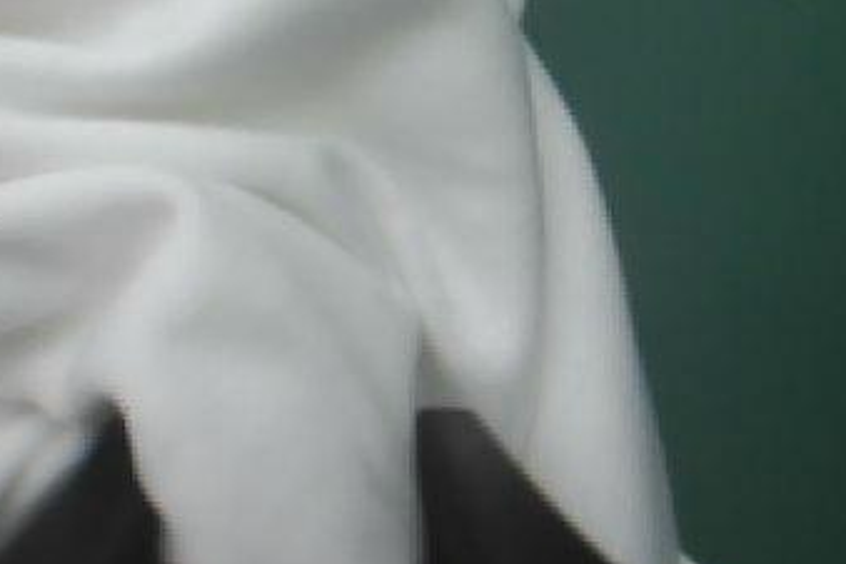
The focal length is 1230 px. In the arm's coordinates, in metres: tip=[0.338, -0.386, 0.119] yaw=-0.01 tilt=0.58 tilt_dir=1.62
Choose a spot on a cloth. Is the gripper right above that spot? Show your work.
Cloth: at (16, 41)
Going straight down, the gripper lands at: (308, 497)
Error right in the picture ≈ -0.027 m
Error up in the picture ≈ 0.045 m
Picture right, in the arm's axes = (cos(yaw), sin(yaw)) = (cos(-0.01), sin(-0.01)) = (1.000, -0.010)
Picture up, in the arm's axes = (-sin(yaw), cos(yaw)) = (0.010, 1.000)
Move = error right × picture right + error up × picture up = -0.027 × (1.000, -0.010) + 0.045 × (0.010, 1.000) = (-0.027, 0.045) m
Goal = tip + move = (0.338, -0.386) + (-0.027, 0.045) = (0.311, -0.341) m
Length of the move = √((-0.027)² + 0.045²) = 0.052 m
Lined up (within 0.02 m)? 0.052 ≥ 0.02, so no
